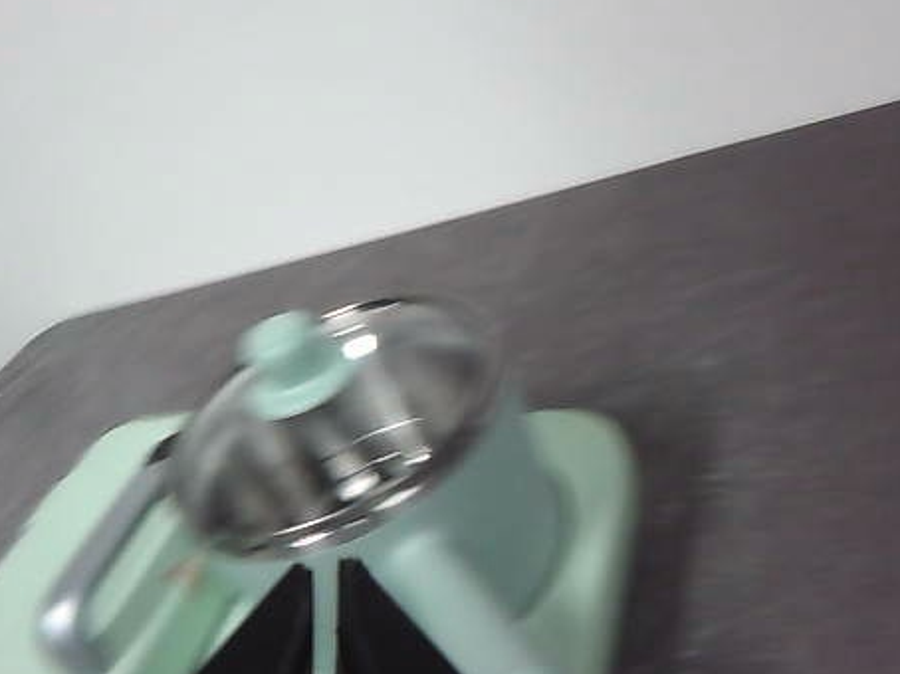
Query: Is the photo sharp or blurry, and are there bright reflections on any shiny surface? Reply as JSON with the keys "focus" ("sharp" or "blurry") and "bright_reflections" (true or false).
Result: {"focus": "blurry", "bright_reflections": true}
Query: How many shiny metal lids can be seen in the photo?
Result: There is one shiny metal lid.
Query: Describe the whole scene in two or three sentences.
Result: A pale green pot with a shiny metal lid and a matching green knob sits on a light green base, with a grey handle-like bar at the left. Beneath is a dark greyish-brown surface, and a plain whitish area fills the top of the view. Dark gripper tips show at the bottom edge, and the view is tilted.
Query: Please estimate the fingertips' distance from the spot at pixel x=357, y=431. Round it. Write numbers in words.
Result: twenty-eight centimetres
